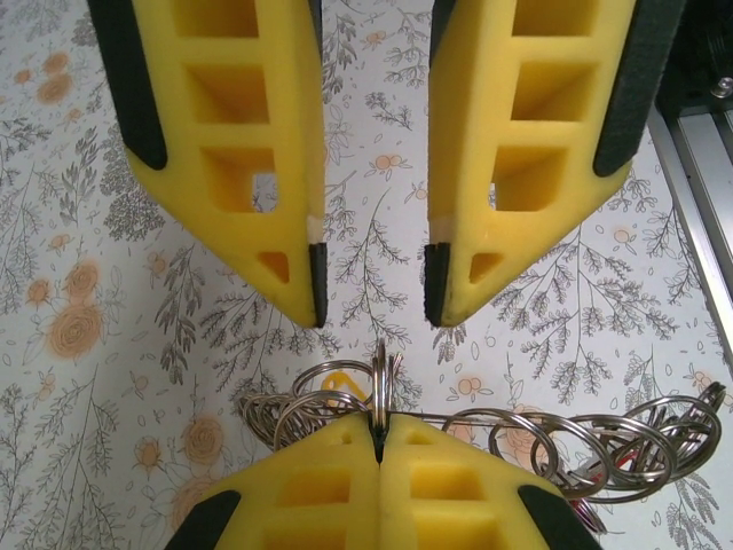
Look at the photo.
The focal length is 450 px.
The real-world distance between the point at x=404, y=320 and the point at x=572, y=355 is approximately 10.3 cm.
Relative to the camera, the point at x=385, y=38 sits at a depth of 39.6 cm.
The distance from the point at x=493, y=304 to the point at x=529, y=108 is 22.2 cm.
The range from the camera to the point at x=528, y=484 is 6.4 cm.
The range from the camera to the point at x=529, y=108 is 7.3 cm.
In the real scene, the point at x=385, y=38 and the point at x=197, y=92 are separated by 38.4 cm, point to point.
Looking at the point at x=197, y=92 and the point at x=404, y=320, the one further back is the point at x=404, y=320.
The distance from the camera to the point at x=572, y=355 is 26.3 cm.
